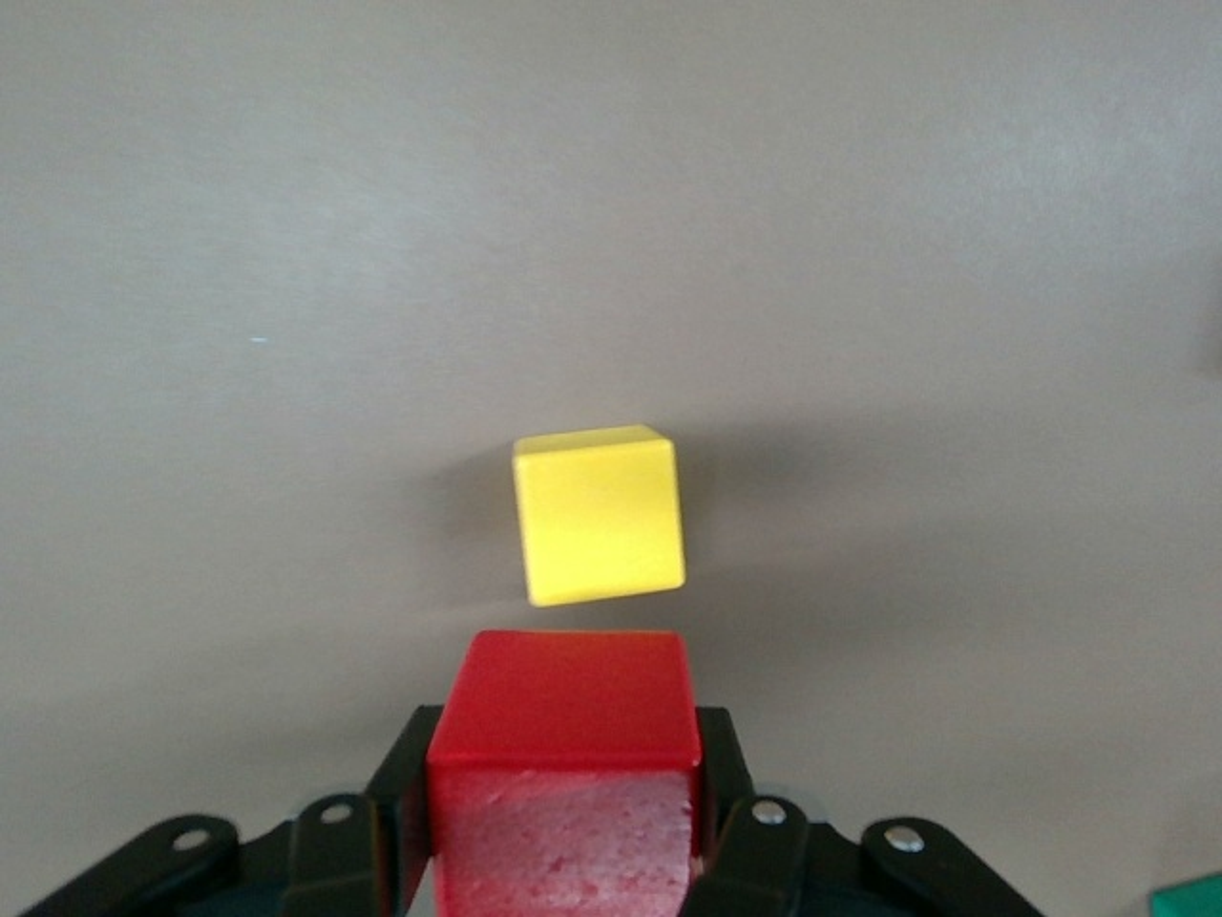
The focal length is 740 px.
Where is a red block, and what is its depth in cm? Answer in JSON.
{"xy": [566, 744], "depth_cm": 13.9}
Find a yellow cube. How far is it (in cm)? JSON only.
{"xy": [600, 524], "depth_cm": 23.5}
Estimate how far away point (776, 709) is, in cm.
30.7
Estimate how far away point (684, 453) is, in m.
0.28
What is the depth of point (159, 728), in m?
0.28
